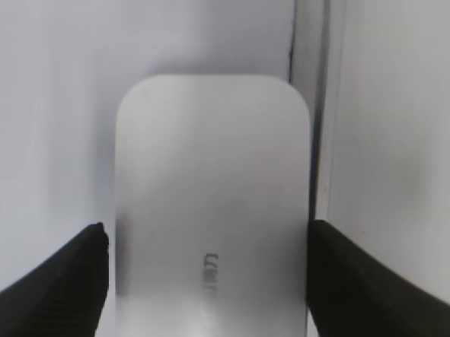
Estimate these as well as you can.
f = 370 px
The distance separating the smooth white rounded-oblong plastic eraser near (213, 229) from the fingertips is 1.0 centimeters.
